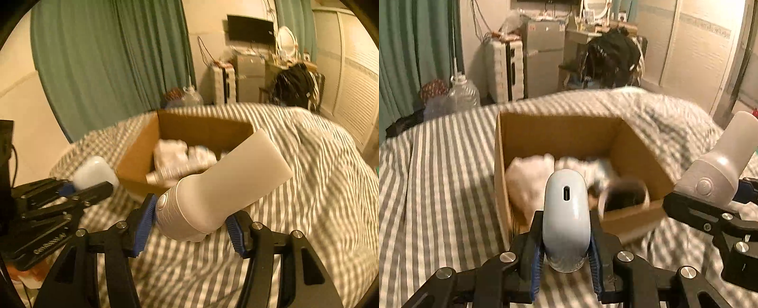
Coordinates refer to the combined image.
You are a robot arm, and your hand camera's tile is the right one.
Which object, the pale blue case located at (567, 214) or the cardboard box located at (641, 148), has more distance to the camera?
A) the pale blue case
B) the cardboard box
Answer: B)
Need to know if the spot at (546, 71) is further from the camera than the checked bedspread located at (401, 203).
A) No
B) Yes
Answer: B)
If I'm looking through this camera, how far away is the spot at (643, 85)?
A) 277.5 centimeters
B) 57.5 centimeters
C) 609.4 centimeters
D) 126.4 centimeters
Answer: A)
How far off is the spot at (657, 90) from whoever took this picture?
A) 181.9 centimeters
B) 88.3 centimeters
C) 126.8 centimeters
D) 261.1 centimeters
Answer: D)
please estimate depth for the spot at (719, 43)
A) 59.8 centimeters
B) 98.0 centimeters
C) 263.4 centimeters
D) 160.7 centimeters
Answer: D)
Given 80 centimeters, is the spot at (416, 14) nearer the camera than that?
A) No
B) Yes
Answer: A)
